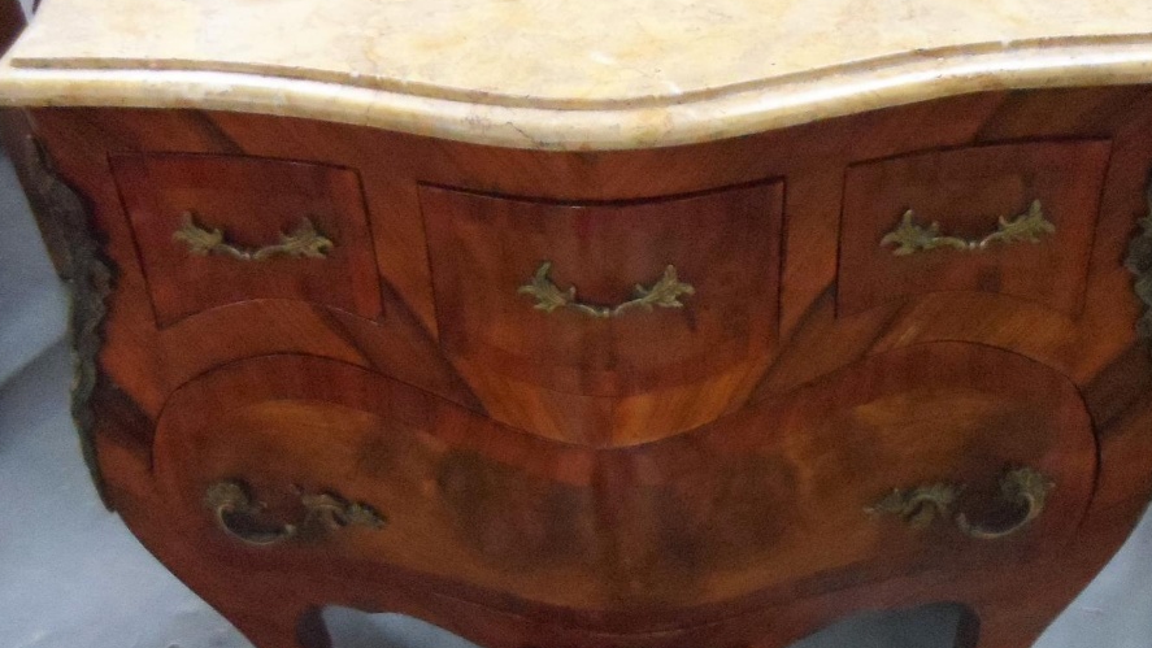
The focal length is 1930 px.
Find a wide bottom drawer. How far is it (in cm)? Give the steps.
Pixel: (635, 505)
Edges: (161, 492), (1090, 479)
Size in the image = sqrt((1090 - 161)^2 + (492 - 479)^2) = 929 px
Physical size ≈ 72.4 cm
Depth = focal length * physical size / size in the image = 1930 * 72.4 / 929 = 150.4 cm
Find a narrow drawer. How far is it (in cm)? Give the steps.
Pixel: (607, 286)
Edges: (433, 283), (778, 286)
Size in the image = sqrt((778 - 433)^2 + (286 - 283)^2) = 345 px
Physical size ≈ 23.6 cm
Depth = focal length * physical size / size in the image = 1930 * 23.6 / 345 = 132.0 cm
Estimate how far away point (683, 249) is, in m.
1.297
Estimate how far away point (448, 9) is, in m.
1.318
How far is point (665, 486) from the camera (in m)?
1.459
